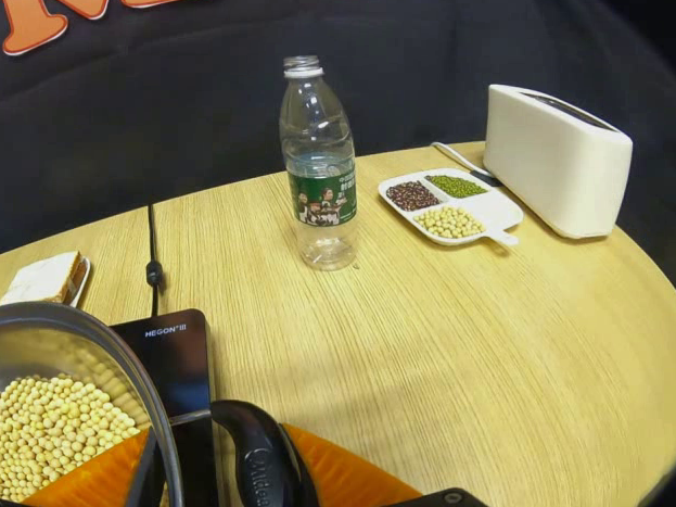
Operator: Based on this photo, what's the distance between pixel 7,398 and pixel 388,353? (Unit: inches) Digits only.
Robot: 11.5
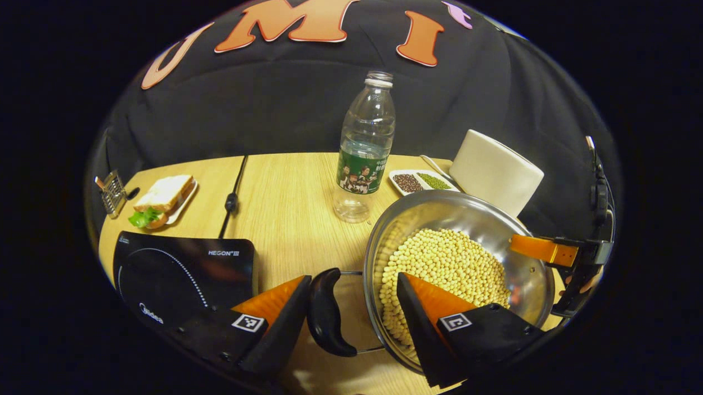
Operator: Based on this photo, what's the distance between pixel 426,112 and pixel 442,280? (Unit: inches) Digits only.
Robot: 18.2
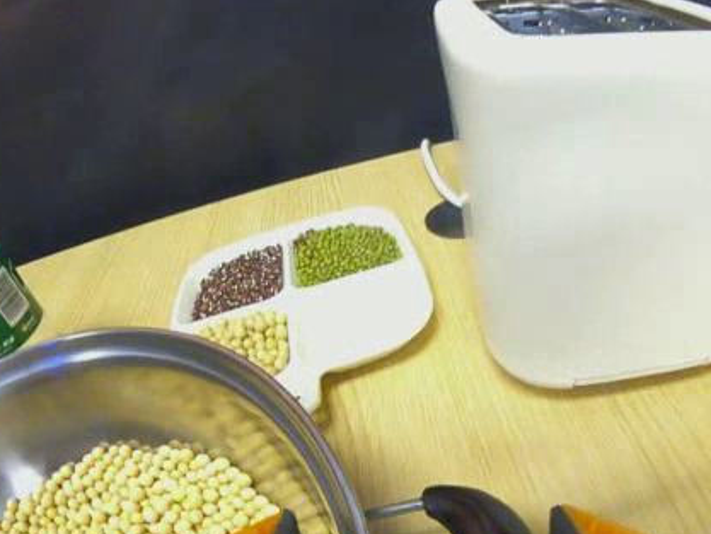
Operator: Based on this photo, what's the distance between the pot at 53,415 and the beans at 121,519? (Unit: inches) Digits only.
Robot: 2.8
